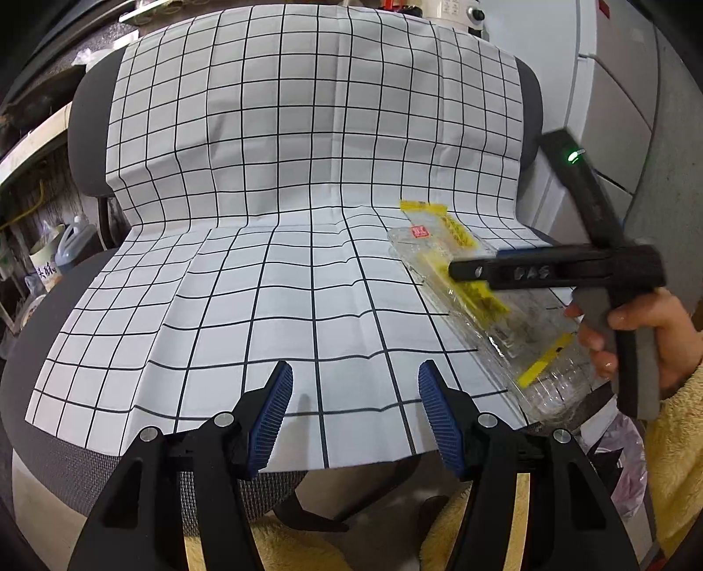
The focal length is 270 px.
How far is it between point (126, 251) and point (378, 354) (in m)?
0.39

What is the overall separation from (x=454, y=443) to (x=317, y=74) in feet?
1.29

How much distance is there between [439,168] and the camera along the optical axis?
38.4 centimetres

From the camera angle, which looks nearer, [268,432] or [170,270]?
[268,432]

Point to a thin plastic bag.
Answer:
[624,461]

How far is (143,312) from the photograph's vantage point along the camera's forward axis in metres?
0.21

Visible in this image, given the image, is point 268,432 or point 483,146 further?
point 483,146

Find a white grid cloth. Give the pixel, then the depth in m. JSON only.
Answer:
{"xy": [264, 286], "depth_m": 0.232}

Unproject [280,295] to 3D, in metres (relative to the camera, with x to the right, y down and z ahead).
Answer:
(-0.062, -0.003, 0.222)

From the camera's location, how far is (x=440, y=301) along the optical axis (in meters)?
0.23

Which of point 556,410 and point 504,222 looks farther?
point 504,222

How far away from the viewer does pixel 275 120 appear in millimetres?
283

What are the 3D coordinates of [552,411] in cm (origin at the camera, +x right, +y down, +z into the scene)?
(15.2, 8.6, 15.3)

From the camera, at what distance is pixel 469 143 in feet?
1.19

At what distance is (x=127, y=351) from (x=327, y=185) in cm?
33.3

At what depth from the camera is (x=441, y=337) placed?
0.657ft

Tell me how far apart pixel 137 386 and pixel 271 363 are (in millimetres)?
110

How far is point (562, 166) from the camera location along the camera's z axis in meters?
0.12

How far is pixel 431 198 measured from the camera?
40.9 cm
